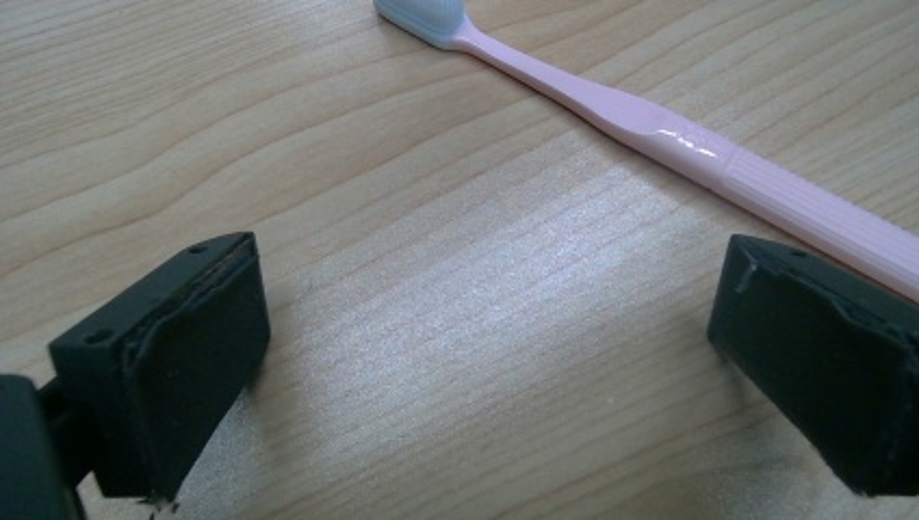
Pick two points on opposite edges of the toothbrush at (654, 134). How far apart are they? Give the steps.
Physical size: about 1.3 cm
Edge pixels: (643, 155), (668, 109)
Apparent size = sqrt((668 - 643)^2 + (155 - 109)^2) = 52 px
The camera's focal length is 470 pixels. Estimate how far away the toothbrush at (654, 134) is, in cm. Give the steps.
Distance = focal length * physical size / apparent size = 470 * 1.3 / 52 = 11.8 cm
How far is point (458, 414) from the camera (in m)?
0.093
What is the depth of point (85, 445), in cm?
5.7
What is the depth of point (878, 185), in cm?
11.6
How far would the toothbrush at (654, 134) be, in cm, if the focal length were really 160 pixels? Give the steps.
Distance = focal length * physical size / apparent size = 160 * 1.3 / 52 = 4.0 cm
